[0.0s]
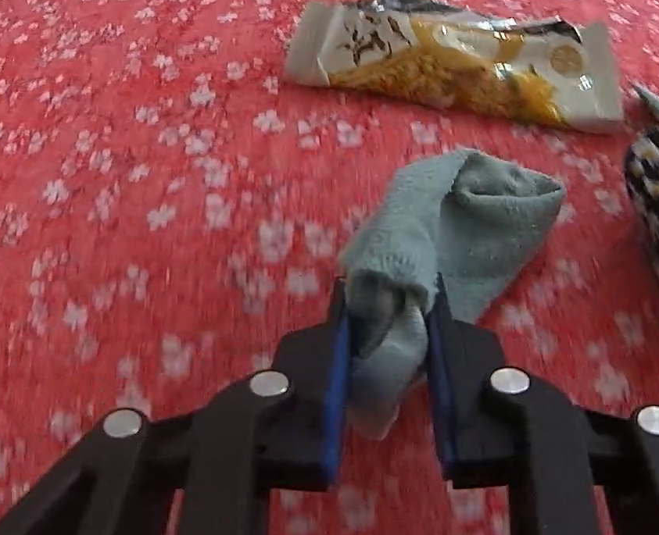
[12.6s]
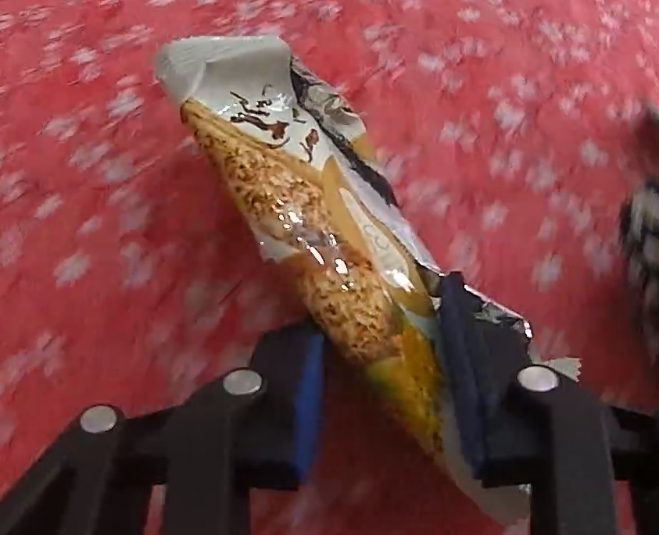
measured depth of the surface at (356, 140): 5.1 in
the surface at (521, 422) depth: 2.9 in
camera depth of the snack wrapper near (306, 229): 4.3 in
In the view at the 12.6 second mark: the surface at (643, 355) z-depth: 5.2 in
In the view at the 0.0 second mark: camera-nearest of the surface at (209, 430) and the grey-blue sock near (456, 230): the surface at (209, 430)
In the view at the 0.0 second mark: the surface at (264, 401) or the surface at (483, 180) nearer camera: the surface at (264, 401)
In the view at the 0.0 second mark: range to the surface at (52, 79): 8.5 in
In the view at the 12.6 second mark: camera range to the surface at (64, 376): 4.7 in
